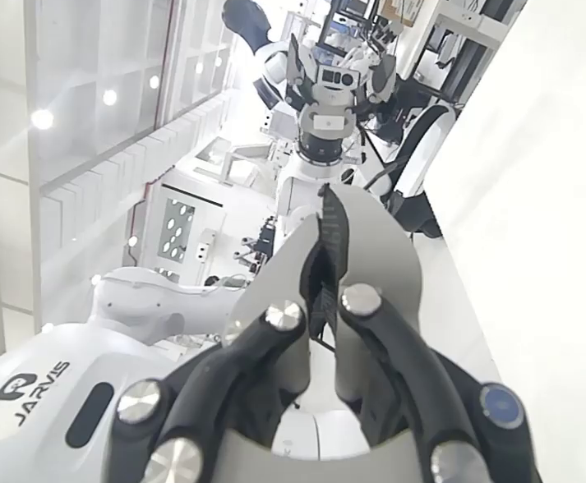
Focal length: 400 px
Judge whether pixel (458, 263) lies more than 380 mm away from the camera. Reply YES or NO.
YES
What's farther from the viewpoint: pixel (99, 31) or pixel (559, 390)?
pixel (99, 31)
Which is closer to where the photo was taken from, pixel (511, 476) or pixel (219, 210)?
pixel (511, 476)
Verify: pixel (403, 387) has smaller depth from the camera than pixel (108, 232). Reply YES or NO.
YES
